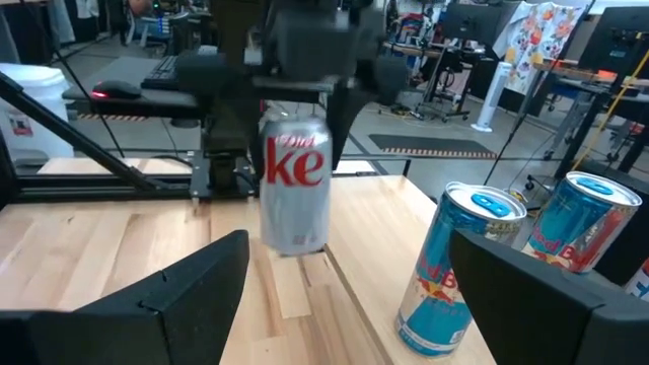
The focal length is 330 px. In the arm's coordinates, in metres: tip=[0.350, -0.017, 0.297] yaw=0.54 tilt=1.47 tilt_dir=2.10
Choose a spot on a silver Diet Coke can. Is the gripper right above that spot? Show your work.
Silver Diet Coke can: at (294, 183)
Where the gripper would land: below the picture
Error right in the picture: about -0.025 m
Error up in the picture: about 0.161 m
Picture right, in the arm's axes = (cos(yaw), sin(yaw)) = (cos(0.54), sin(0.54)) = (0.858, 0.514)
Picture up, in the arm's axes = (-sin(yaw), cos(yaw)) = (-0.514, 0.858)
Move = error right * picture right + error up * picture up = -0.025 * (0.858, 0.514) + 0.161 * (-0.514, 0.858) = (-0.104, 0.125) m
New position = tip + move = (0.350, -0.017) + (-0.104, 0.125) = (0.246, 0.108) m
Length of the move = sqrt((-0.104)^2 + 0.125^2) = 0.163 m
Lined up (within 0.02 m)? 0.163 >= 0.02, so no
